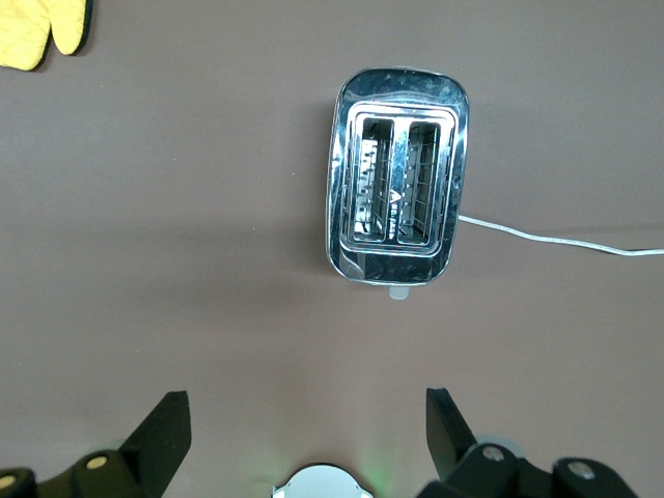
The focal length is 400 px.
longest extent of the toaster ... 246 millimeters.
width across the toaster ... 156 millimeters.
